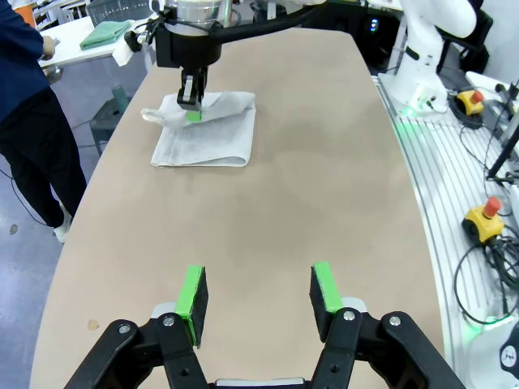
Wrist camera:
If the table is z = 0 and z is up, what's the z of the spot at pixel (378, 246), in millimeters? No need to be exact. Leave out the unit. 0
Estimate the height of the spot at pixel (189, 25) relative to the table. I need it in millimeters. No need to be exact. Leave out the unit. 253
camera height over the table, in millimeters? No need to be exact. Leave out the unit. 382
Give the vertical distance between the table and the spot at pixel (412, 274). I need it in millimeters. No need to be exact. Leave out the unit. 0
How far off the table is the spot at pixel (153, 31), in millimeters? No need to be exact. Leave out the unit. 242
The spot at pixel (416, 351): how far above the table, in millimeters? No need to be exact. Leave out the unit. 291
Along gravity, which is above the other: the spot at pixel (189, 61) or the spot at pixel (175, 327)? spot at pixel (175, 327)
